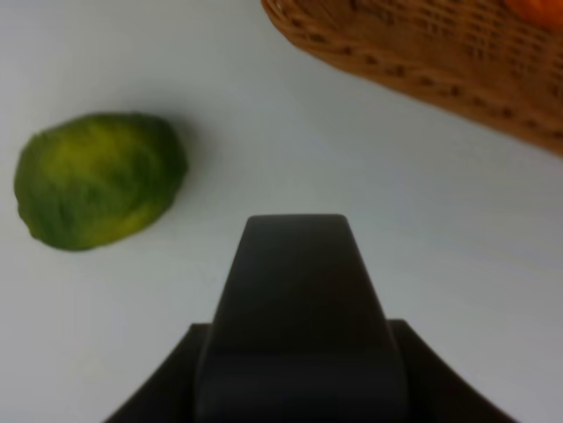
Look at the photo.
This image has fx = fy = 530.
Measured along its longest side, the green round fruit seen at [98, 181] is about 8.4cm.
The width of the green round fruit seen at [98, 181] is 6.0cm.
